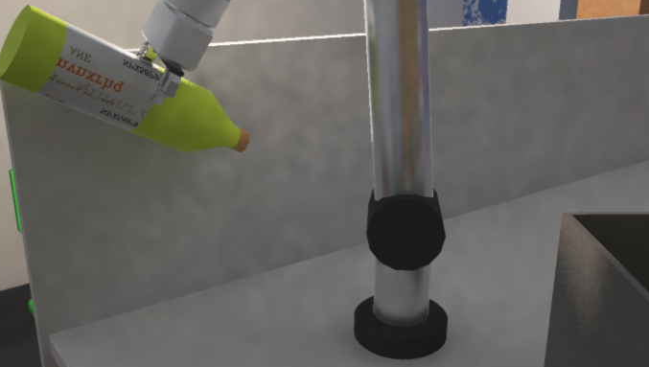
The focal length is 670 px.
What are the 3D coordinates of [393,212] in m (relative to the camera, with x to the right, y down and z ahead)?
(0.083, 0.035, 0.807)

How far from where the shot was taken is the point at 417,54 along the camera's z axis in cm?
76.8

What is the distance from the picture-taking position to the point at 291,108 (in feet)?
3.450

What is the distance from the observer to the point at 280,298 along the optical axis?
1019 mm

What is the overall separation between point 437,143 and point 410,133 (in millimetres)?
479

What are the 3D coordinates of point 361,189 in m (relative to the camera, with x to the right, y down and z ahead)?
(0.066, 0.010, 1.179)

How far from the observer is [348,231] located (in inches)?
46.73

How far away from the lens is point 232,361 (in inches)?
33.86

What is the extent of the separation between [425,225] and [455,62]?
516 millimetres

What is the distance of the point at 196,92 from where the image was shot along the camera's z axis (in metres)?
0.848

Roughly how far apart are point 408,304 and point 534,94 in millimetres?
705

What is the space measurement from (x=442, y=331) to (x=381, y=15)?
1.339ft

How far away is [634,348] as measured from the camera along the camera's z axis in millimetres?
578

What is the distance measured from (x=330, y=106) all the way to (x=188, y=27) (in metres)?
0.362

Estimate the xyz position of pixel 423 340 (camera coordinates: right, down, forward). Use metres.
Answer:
(0.125, 0.200, 0.854)

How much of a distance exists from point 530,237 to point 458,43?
0.381 metres

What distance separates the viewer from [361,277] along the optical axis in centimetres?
108.6

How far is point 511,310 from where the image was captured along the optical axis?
0.980 meters
